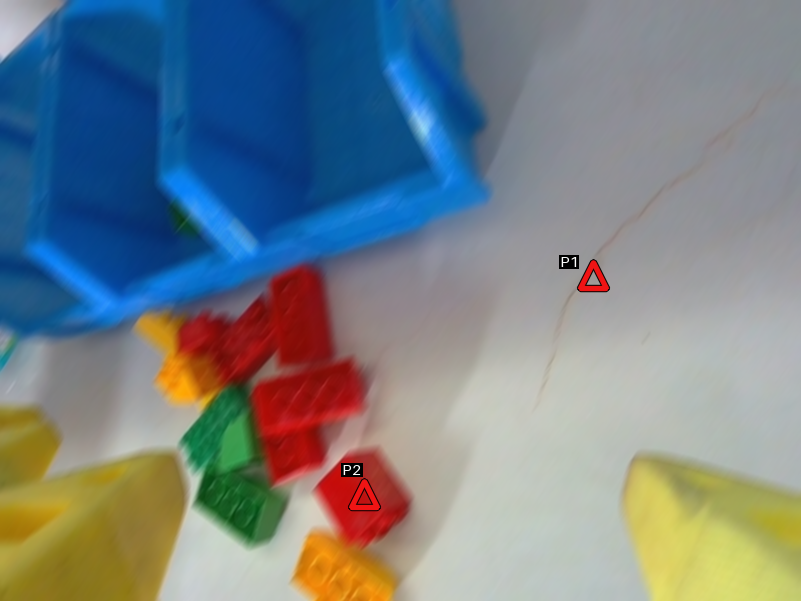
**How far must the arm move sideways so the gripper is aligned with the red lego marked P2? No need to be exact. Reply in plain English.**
The lateral offset of the red lego marked P2 from the gripper fingertips is 2 centimeters left.

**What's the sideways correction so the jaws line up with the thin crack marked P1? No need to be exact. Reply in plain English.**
The lateral shift required before the jaws line up with the thin crack marked P1 is 10 centimeters right.

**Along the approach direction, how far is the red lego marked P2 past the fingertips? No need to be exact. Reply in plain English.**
The forward offset of the red lego marked P2 from the gripper's fingertips along the approach axis is 13 centimeters.

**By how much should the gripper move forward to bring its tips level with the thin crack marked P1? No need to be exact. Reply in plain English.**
The axial distance from the jaws to the thin crack marked P1 is 17 centimeters.

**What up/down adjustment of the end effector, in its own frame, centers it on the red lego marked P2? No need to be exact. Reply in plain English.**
In the gripper frame, the red lego marked P2's up/down displacement from the approach line is 14 centimeters down.

